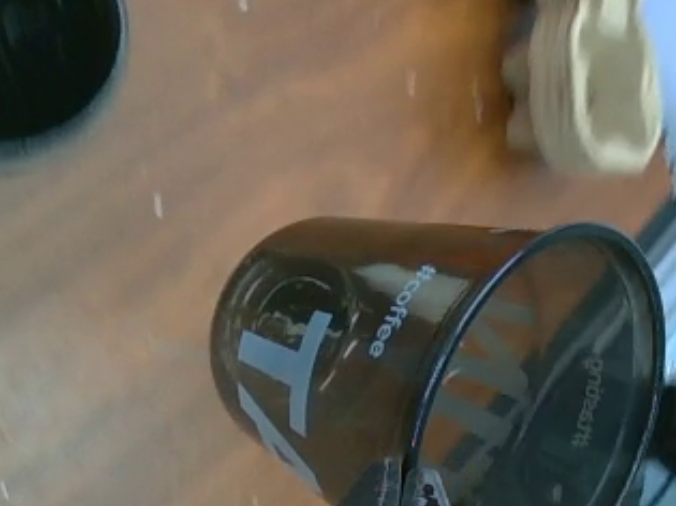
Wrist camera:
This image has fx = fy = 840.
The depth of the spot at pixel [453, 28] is 0.547 meters.
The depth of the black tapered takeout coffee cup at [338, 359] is 0.168 meters.
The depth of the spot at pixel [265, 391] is 0.190 meters.
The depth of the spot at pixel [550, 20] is 0.530 meters.
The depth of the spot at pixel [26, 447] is 0.350 meters.
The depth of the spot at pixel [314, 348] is 0.175 meters.
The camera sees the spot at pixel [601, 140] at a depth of 0.556 meters.
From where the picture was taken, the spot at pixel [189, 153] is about 0.411 meters away.
